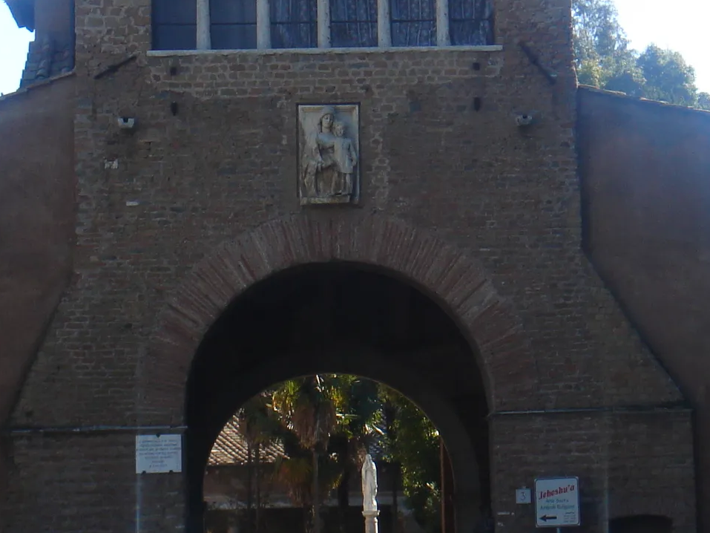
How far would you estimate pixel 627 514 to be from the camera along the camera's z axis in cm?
1825

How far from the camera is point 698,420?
1853cm

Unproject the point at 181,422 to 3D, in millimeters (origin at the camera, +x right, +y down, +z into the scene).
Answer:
(-1867, 1673, 18421)

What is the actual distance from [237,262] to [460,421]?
6411mm

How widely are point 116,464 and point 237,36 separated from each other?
505 cm

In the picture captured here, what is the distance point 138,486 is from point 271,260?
281 cm

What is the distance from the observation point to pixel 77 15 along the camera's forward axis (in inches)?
755

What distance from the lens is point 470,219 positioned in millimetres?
18824

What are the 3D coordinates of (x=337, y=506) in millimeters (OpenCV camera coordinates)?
(-455, 6480, 45819)

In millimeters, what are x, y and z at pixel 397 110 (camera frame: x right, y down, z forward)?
(477, -1774, 18893)

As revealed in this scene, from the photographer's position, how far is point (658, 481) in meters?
18.3

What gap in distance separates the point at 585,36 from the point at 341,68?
4033 centimetres

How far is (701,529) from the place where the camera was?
18.3 metres

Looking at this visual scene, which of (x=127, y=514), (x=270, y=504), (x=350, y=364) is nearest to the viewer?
(x=127, y=514)

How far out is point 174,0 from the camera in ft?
64.0

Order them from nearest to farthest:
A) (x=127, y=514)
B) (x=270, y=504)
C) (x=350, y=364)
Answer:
(x=127, y=514)
(x=350, y=364)
(x=270, y=504)

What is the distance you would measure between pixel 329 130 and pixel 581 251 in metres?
3.15

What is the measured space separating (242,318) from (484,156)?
5.26m

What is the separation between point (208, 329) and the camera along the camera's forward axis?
1873 cm

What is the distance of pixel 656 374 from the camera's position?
726 inches

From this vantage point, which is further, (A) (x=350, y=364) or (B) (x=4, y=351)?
(A) (x=350, y=364)

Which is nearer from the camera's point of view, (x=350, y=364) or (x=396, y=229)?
(x=396, y=229)

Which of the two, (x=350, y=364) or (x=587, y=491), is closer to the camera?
(x=587, y=491)
